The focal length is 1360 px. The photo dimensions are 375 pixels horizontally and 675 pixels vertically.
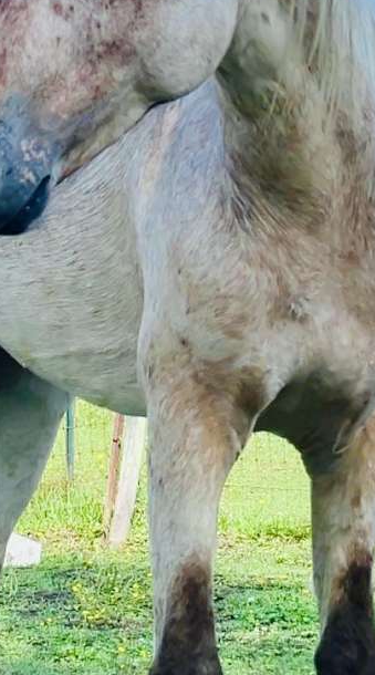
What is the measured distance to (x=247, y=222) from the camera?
2.73 metres

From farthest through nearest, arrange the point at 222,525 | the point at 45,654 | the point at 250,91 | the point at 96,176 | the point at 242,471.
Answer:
the point at 242,471 → the point at 222,525 → the point at 45,654 → the point at 96,176 → the point at 250,91

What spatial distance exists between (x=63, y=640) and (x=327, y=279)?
3.42m

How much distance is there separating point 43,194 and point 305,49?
73 centimetres

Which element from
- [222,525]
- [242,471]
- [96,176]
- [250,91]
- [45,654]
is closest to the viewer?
[250,91]

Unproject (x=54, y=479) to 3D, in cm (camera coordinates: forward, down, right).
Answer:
(912, 95, -88)

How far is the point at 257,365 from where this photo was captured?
272 cm

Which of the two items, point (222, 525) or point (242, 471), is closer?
point (222, 525)

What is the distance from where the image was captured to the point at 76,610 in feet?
20.7

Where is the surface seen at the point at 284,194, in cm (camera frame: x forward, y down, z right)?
(273, -29, 20)

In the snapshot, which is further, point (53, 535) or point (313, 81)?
point (53, 535)

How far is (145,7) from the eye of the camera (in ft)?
7.48

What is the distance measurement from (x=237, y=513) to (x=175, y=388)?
222 inches

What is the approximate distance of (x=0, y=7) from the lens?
87.4 inches

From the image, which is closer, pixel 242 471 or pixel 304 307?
pixel 304 307

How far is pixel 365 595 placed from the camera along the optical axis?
3.05 metres

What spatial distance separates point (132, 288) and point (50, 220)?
1.05ft

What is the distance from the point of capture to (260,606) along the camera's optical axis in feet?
20.4

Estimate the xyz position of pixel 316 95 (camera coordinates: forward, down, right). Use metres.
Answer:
(2.70, -0.48, 0.26)

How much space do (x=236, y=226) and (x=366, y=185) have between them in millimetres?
293

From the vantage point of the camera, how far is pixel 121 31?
2267 millimetres

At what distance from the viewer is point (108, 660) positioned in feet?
17.8

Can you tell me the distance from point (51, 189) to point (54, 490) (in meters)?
6.75
